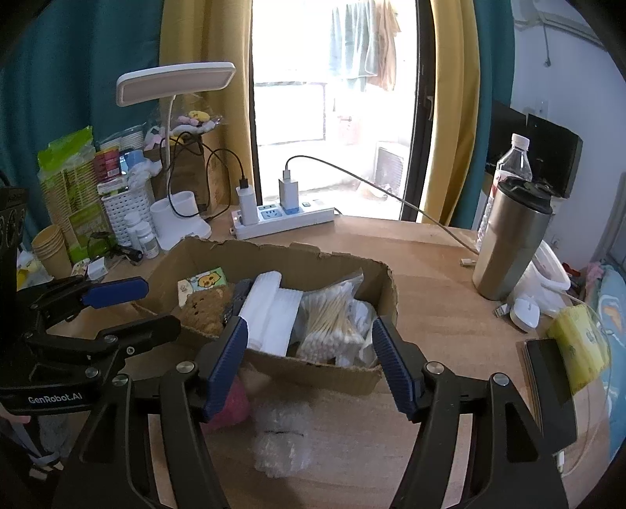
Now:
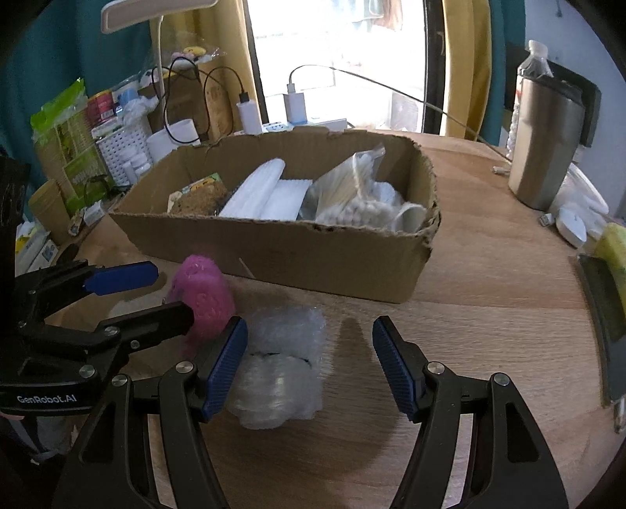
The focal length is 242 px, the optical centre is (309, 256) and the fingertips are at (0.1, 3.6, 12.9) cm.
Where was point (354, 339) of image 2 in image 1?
[331, 420]
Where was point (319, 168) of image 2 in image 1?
[309, 281]
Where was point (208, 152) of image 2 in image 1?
[213, 248]
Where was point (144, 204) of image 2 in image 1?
[157, 291]
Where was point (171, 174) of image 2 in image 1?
[179, 264]
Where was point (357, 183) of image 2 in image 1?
[338, 308]
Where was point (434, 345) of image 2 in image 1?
[387, 424]
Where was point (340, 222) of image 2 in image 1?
[324, 345]
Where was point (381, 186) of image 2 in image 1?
[358, 304]
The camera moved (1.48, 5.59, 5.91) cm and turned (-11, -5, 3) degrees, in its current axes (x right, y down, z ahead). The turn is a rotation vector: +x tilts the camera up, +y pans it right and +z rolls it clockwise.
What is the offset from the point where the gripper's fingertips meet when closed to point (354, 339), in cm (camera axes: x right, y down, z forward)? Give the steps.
Match in image 1: (331, 420)
Lens distortion: too large to triangulate
Estimated depth: about 14.0 cm
Right of the camera: about 2.8 cm
Down from the camera: about 5.1 cm
Offset = (right, down, depth) - fingertips = (2.8, 5.1, 14.0) - (0.1, 3.6, 12.9) = (2.7, 1.5, 1.1) cm
Between the fingers? maybe
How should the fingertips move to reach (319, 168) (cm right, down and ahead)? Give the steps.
Match in image 1: (309, 281)
Lens distortion: small
Without the rotation = (309, 281) rotated by (11, 5, -3) degrees = (330, 234)
Parallax in y = 234 - 168 = 66 px
Pixels from centre = 234 - 256 = -22 px
Depth = (focal length * move down - pixels from centre * move ahead) / parallax = (242 * 5.59 - (-22) * 5.91) / 66 = (1352.78 - (-130.02)) / 66 = 1482.8 / 66 = 22.5 cm
Right of the camera: about 1.0 cm
Down from the camera: about -8.6 cm
Offset = (right, down, depth) - fingertips = (1.0, -8.6, 22.5) - (0.1, 3.6, 12.9) = (0.9, -12.2, 9.6) cm
Between the fingers? no
